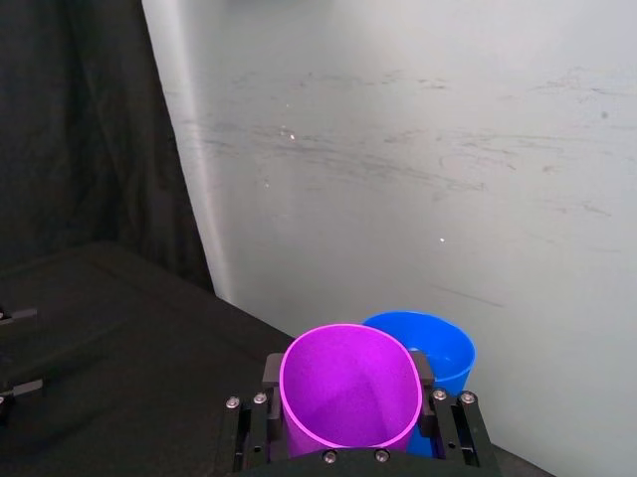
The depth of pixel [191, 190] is 39.7 inches.
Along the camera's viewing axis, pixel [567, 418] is 24.1 inches out.
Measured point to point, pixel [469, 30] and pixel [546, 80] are 4.7 inches apart.
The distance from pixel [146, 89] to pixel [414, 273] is 26.2 inches.
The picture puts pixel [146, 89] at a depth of 32.4 inches.
